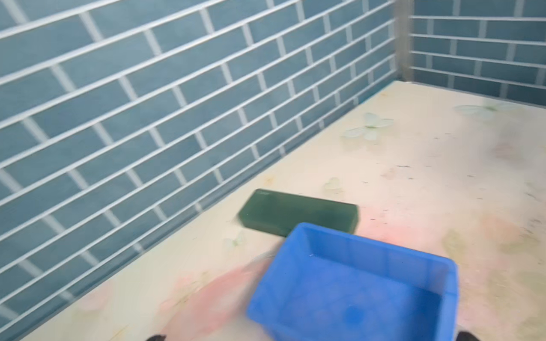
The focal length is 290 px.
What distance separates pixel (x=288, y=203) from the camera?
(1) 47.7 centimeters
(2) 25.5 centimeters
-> 1
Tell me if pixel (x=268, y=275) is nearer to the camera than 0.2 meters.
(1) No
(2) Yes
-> 1
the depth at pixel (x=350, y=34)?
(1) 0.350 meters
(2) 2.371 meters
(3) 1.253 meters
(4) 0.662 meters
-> 4
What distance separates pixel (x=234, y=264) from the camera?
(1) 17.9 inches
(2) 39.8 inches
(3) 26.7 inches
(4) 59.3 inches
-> 1
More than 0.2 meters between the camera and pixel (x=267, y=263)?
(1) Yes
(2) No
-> 1
